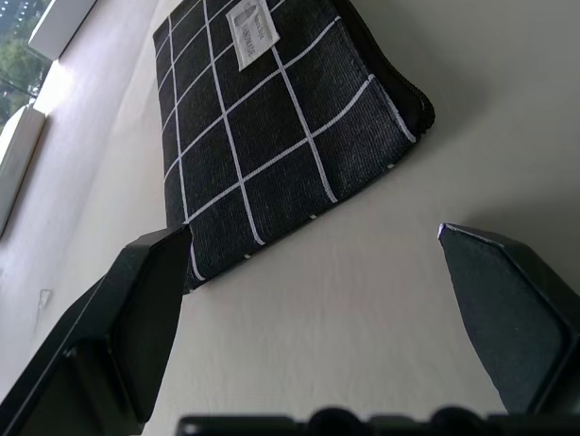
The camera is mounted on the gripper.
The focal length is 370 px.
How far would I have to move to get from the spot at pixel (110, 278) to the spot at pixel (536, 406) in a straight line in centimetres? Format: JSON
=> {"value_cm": 8.1}
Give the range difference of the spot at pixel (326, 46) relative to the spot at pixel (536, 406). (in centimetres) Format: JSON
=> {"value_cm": 7.8}
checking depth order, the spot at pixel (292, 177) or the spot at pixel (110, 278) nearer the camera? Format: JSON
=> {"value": "spot at pixel (110, 278)"}
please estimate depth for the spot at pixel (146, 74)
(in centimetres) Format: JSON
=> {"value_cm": 28.9}
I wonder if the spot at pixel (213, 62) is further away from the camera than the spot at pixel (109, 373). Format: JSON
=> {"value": true}
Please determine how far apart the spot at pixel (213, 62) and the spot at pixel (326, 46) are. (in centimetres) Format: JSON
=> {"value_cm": 7.5}
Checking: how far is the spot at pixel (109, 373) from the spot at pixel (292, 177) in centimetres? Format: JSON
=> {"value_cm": 9.6}
